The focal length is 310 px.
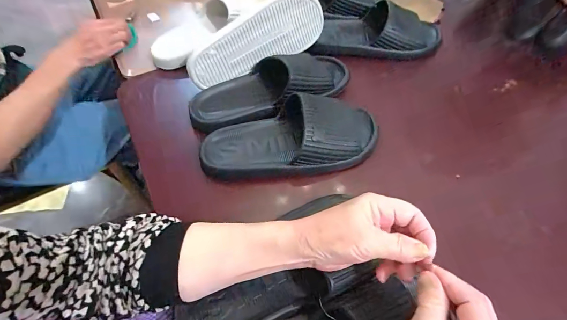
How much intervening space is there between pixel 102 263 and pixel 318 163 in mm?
283

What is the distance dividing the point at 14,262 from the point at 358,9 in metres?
0.683

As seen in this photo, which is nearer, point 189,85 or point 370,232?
point 370,232

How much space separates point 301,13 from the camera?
1.848 feet

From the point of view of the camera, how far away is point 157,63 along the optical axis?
58.3cm

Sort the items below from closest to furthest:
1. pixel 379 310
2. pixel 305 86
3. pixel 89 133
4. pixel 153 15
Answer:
pixel 379 310, pixel 305 86, pixel 153 15, pixel 89 133

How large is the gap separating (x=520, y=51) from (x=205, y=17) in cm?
64.3

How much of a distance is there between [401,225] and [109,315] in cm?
29.0

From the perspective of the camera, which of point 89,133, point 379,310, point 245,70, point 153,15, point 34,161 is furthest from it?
point 89,133

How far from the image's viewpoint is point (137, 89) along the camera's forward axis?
22.79 inches

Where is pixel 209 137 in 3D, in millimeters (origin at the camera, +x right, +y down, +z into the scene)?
(-112, -34, 462)

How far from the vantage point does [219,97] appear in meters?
0.520

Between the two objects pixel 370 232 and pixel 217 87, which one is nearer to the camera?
pixel 370 232

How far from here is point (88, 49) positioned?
559mm

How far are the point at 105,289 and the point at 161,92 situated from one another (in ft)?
1.315

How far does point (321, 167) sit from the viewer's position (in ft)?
1.459

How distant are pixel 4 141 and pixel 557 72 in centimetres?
103.5

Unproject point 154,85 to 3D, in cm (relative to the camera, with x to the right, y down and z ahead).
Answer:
(-24.4, -14.2, 58.0)

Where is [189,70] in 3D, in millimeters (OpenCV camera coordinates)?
(-159, -151, 519)

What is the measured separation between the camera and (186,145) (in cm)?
66.1

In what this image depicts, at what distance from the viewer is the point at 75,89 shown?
905 mm

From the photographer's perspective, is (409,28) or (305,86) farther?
(409,28)

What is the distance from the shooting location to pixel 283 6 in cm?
53.7
